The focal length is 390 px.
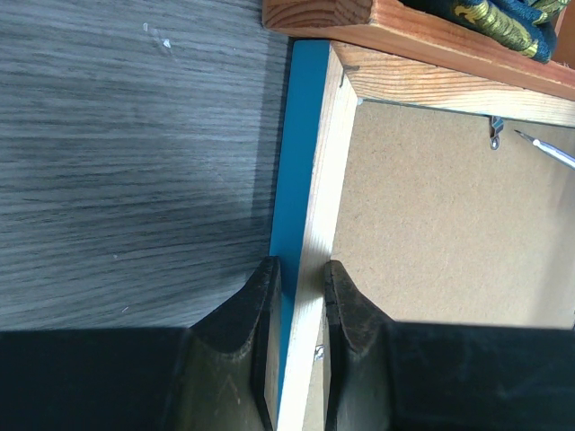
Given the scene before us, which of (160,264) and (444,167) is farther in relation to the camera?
(444,167)

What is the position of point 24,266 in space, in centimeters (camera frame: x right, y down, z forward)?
(-7.1, 1.4, 10.7)

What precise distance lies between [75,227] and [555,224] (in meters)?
0.324

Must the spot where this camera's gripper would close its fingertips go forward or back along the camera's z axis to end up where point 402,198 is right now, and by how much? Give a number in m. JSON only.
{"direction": "forward", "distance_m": 0.025}

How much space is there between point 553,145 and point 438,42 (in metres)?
0.200

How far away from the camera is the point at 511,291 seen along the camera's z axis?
0.933 ft

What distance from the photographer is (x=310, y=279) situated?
0.474 ft

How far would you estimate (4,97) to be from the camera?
0.093m

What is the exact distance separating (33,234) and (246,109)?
7.1 centimetres

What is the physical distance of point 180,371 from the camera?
37 mm

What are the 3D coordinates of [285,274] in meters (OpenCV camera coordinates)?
(-0.001, 0.022, 0.145)

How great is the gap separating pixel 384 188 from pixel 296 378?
0.088 m

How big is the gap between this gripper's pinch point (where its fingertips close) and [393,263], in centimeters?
6.1

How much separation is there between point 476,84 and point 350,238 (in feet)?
0.273

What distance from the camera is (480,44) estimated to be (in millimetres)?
106

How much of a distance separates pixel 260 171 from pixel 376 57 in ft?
0.178

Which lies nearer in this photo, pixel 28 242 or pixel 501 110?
pixel 28 242

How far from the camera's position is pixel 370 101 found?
14.0 cm

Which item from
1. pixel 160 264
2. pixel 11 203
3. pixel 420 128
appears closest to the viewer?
pixel 11 203

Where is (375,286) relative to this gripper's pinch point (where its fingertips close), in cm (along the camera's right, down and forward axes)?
(3.9, 1.6, 3.7)

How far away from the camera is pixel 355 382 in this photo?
0.049 metres

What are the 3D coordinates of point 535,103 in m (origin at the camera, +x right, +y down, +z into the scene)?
(0.128, -0.058, 0.194)

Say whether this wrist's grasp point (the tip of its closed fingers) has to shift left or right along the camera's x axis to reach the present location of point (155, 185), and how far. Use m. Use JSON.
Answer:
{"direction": "left", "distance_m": 0.044}

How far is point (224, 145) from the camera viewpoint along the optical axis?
0.128 metres

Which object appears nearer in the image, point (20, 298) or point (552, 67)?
point (20, 298)

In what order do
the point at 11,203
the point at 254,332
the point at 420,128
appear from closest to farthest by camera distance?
the point at 254,332, the point at 11,203, the point at 420,128

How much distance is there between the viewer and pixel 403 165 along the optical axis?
0.167 metres
